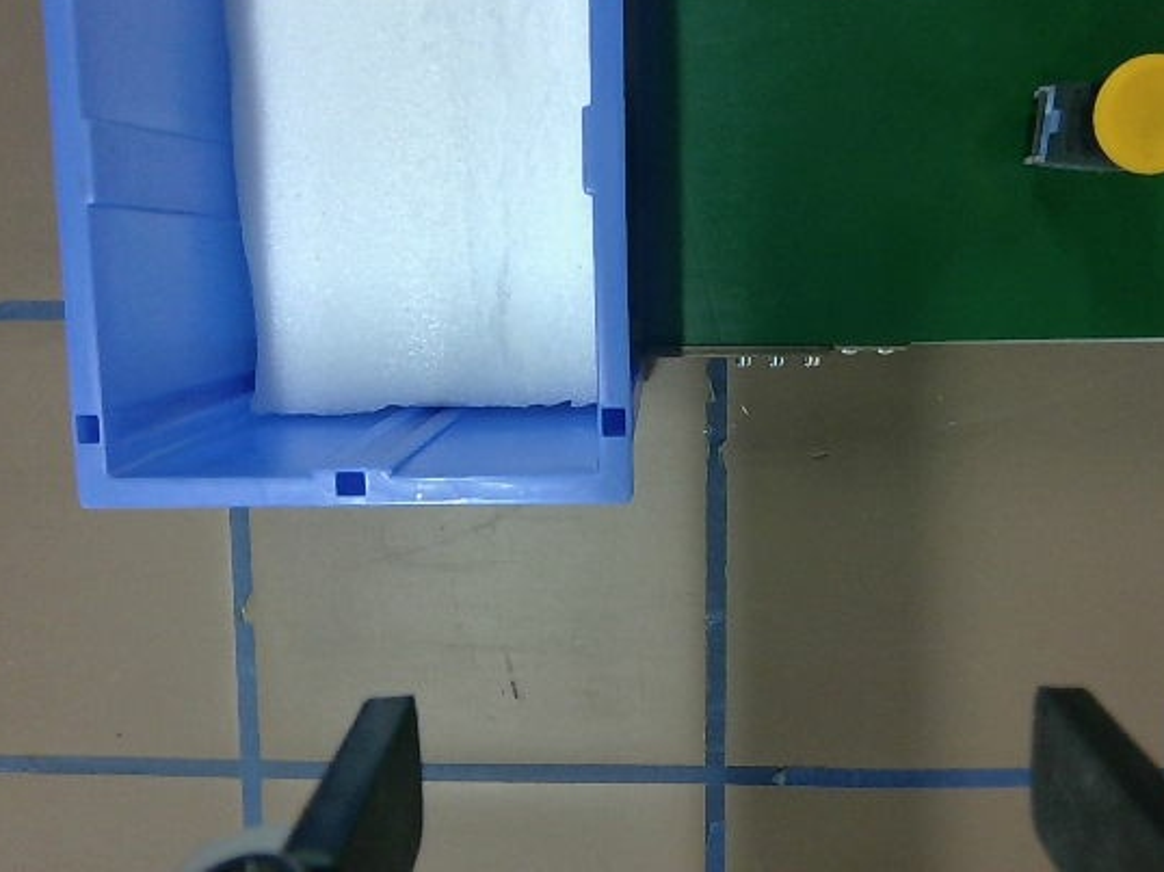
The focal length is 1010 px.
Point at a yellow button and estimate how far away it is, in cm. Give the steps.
Pixel: (1156, 98)
Endpoints: (1153, 55), (1153, 174)
Size in the image = 174 − 55 = 119 px
True size ≈ 3.9 cm
Distance = focal length × true size / size in the image = 1010 × 3.9 / 119 = 33.1 cm
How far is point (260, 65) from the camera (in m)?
0.459
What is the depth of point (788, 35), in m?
0.420
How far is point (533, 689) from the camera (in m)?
0.521
